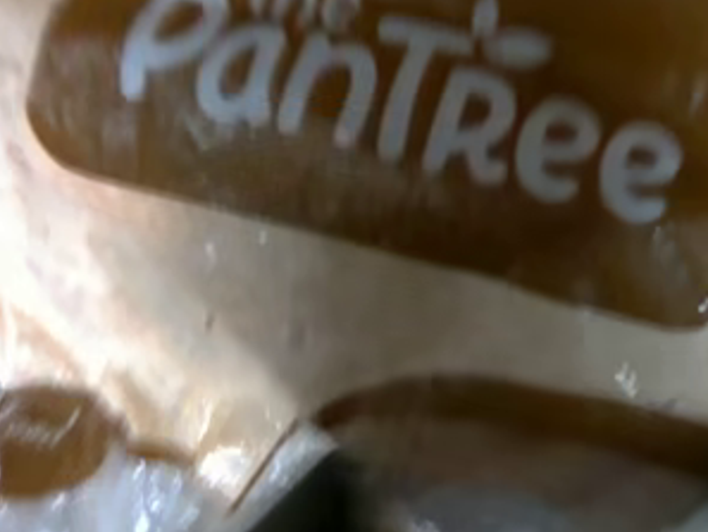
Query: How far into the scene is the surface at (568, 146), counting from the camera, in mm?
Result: 82 mm.
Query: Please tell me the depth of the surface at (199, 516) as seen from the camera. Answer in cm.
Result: 10.4 cm.
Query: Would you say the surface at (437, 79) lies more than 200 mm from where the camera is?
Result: No.
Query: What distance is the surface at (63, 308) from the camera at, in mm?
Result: 107 mm.
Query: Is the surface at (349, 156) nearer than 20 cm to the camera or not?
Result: Yes.
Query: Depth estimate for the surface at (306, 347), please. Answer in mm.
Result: 95 mm.
